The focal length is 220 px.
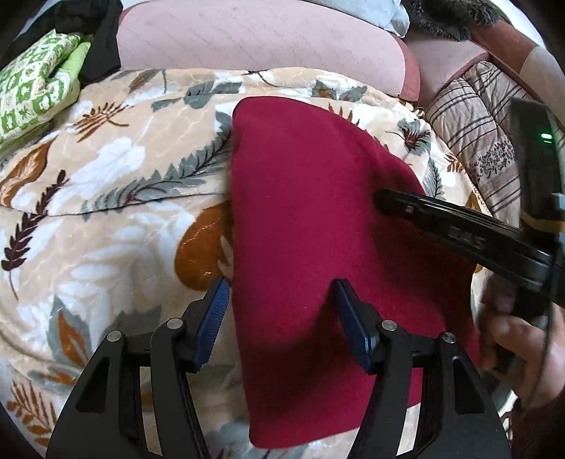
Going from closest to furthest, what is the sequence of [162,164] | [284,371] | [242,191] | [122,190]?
[284,371] < [242,191] < [122,190] < [162,164]

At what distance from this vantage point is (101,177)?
0.562ft

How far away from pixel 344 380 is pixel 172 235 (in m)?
0.16

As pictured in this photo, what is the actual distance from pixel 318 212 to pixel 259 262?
5.1cm

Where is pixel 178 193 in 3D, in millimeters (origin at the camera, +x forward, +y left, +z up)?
(183, 92, 35)

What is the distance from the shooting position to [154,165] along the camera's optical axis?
0.19m

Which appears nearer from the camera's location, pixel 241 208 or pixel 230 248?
pixel 241 208

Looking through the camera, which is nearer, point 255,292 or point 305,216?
point 255,292

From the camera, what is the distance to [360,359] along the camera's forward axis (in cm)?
7.0

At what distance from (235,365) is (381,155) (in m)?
0.21

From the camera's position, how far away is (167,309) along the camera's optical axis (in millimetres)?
137

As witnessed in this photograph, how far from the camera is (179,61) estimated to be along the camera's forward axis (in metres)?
0.26

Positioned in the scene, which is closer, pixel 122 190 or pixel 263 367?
pixel 263 367

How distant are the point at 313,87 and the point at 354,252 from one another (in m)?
0.34

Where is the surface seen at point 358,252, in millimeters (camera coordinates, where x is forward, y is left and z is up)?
(138, -53, -14)

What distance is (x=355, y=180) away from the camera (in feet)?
0.54

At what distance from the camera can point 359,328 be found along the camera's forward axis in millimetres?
77

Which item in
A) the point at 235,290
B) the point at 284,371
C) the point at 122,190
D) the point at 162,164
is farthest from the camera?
the point at 162,164

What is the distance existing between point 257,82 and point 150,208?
272 millimetres

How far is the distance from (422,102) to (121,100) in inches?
27.51

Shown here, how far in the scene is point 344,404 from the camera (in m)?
0.09

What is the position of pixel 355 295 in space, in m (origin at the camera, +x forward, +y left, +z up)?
(0.099, -0.037, -0.031)

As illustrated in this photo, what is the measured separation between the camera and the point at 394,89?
37.1cm
